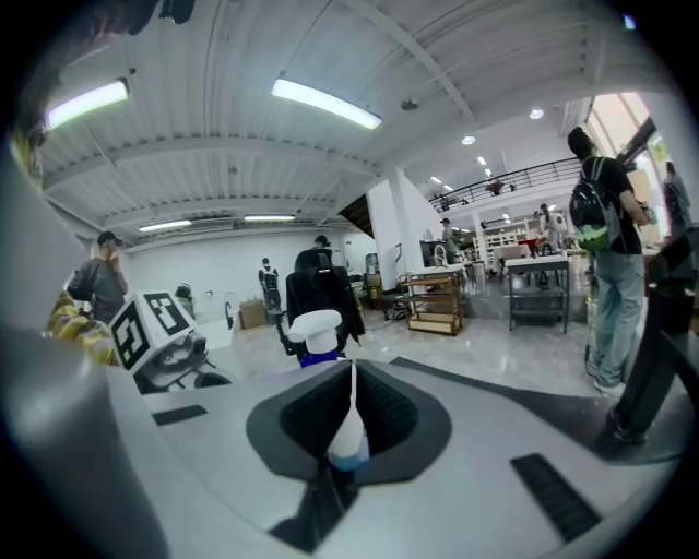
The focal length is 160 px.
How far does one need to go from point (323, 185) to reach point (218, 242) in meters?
3.260

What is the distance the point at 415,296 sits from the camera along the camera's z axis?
234.2 cm

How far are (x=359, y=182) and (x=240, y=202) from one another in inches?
102.15

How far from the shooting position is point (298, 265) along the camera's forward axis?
1.106 metres

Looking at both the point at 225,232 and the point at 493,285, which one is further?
the point at 225,232

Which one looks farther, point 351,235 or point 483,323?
point 351,235

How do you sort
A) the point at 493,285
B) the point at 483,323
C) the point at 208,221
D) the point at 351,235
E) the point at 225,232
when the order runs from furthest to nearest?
the point at 351,235
the point at 225,232
the point at 208,221
the point at 493,285
the point at 483,323

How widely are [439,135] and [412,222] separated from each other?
1.435m

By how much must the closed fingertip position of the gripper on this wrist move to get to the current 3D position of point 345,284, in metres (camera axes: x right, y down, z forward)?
(-0.054, -0.021, 1.209)

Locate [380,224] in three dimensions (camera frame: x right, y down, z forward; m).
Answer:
(0.607, -1.249, 3.534)

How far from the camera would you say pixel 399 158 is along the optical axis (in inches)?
94.50

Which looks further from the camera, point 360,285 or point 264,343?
point 360,285

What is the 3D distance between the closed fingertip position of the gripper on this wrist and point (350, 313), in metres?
1.232

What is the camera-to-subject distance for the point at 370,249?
601.8 centimetres

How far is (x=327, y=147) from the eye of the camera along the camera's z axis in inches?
84.62

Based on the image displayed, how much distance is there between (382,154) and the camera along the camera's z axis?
2.504 meters

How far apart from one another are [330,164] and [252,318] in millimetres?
3913

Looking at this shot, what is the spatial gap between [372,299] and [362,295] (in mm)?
373

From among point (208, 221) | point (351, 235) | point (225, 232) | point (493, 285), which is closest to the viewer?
point (493, 285)

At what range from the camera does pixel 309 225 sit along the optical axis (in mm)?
4932

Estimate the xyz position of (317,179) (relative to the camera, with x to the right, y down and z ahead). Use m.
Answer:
(-0.740, -2.071, 3.033)

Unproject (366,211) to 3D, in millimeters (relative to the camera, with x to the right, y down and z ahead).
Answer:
(367, -1942, 4408)

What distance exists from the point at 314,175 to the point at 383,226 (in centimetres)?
182.4

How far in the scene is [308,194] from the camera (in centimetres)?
332.1

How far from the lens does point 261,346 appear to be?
8.025ft

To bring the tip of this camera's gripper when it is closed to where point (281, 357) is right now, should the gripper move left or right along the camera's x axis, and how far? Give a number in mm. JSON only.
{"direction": "left", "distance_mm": 955}

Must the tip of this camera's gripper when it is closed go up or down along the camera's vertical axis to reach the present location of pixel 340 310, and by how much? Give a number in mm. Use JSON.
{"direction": "down", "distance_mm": 188}
